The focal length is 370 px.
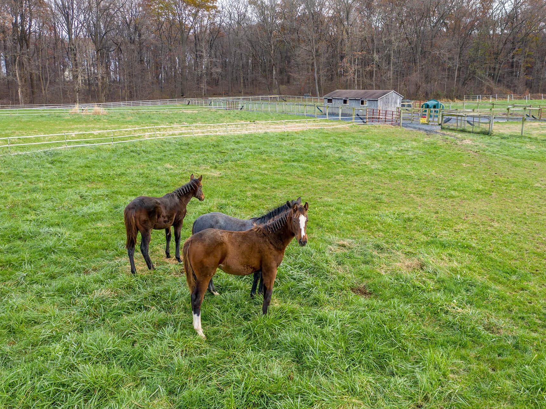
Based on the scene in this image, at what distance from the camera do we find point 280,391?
3.83m

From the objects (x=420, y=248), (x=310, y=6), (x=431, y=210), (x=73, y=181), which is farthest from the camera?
(x=310, y=6)

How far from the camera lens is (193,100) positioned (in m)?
52.4

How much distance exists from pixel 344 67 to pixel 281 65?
58.4 ft

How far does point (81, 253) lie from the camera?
7.08 metres

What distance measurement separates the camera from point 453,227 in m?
8.75

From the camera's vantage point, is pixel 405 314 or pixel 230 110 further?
pixel 230 110

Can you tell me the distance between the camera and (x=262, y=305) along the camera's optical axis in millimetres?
5277

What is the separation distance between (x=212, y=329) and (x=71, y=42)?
189 ft

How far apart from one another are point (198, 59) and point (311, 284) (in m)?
68.2

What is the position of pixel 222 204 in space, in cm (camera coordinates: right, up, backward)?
(-137, 1, -996)

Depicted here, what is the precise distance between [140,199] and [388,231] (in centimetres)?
549

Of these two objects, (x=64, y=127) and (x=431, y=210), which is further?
(x=64, y=127)

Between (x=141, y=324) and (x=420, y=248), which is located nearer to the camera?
(x=141, y=324)

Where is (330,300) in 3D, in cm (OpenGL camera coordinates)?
(89, -146, -558)

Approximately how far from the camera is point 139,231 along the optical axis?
6.54 metres

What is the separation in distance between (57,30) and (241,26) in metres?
29.9

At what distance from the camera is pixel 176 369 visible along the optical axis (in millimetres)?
4060

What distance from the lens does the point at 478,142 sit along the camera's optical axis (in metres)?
19.6

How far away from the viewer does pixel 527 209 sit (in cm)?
1003

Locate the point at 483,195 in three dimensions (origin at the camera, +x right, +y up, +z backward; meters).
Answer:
(6.58, 0.30, -11.28)

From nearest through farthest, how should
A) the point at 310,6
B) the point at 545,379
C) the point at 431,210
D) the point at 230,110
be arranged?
1. the point at 545,379
2. the point at 431,210
3. the point at 230,110
4. the point at 310,6

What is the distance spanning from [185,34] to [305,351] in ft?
235
